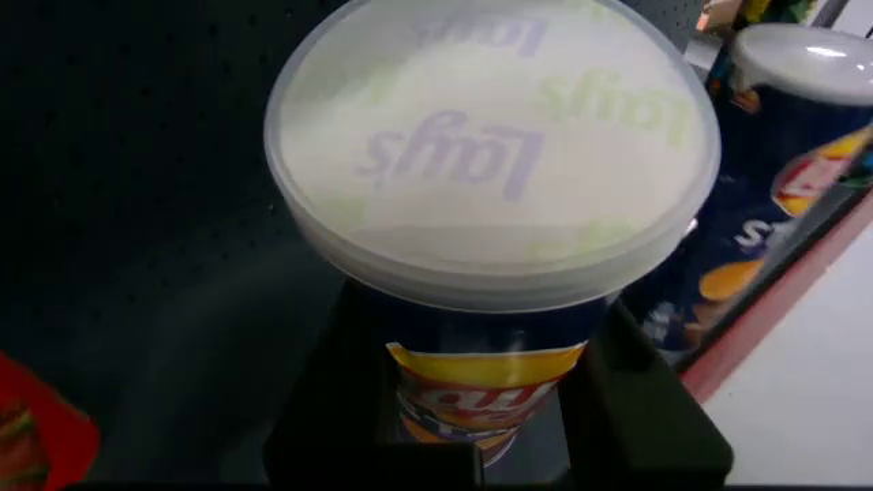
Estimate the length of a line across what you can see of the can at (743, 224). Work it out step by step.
Real size ≈ 20.7 cm
Opposite edges: (689, 352), (828, 30)
Size in the image = √((828 − 689)² + (352 − 30)²) = 351 px
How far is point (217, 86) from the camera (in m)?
0.296
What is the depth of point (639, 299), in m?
0.318
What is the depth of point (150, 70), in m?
0.266
